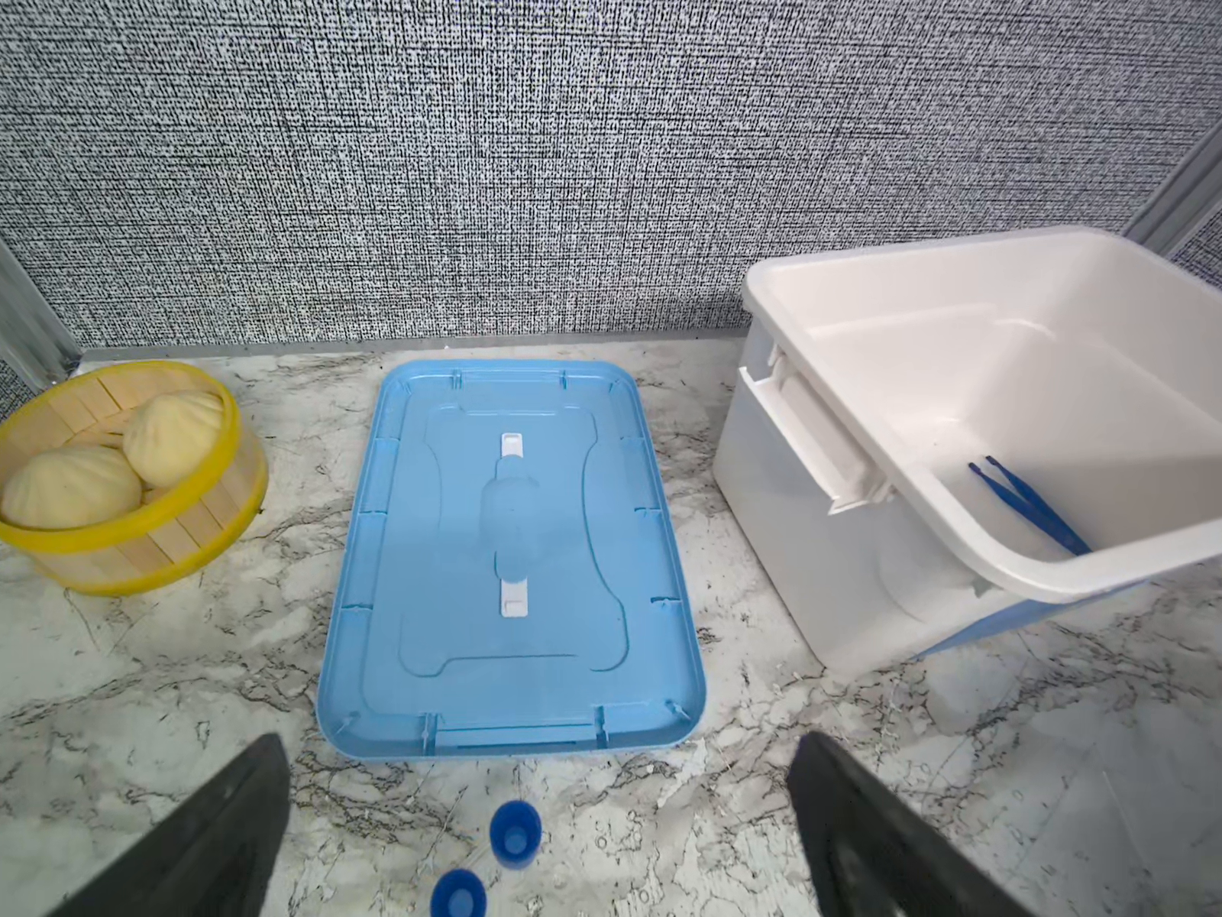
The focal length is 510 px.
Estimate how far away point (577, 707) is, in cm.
32.6
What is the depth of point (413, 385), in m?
0.496
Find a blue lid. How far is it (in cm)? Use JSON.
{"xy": [512, 638], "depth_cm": 35.0}
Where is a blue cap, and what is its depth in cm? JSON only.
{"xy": [518, 823], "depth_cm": 15.5}
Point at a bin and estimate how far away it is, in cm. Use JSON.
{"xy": [1037, 348], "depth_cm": 43.7}
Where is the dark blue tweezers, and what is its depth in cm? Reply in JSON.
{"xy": [1027, 501], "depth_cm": 44.5}
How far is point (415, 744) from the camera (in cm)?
31.0
